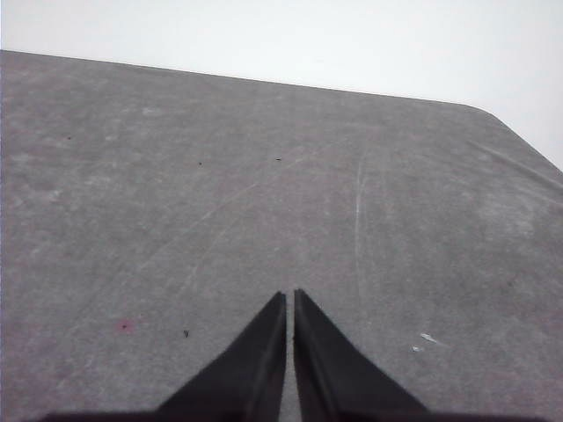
Input: From this vantage point, how far off is the point at (221, 261)? Reply in plain English.
Output: The camera is 0.300 meters from the point at (221, 261).
Input: From the camera, how far is the point at (444, 139)? Reply in plain English.
Output: Around 0.571 meters.
Input: Which one is closer to the lens, the point at (113, 132) or the point at (528, 43), in this image? Reply in plain English.
Output: That's the point at (113, 132).
Input: Between the point at (296, 110) and the point at (528, 43), what's the distance? Reply in plain English.
Output: It's about 0.410 meters.
Input: So how far away from us is the point at (296, 110) in this picture? Reply in plain English.
Output: The depth is 0.591 meters.
Input: The point at (187, 272) is less than 0.7 meters from camera, true? Return a boolean.
Output: True
Input: how far away is the point at (494, 132) from the camera in this shot
Reply in plain English.
Output: 0.625 meters, roughly.
Input: distance between the point at (221, 261) and the point at (187, 272)? Reply in plain English.
Output: The distance is about 0.026 meters.
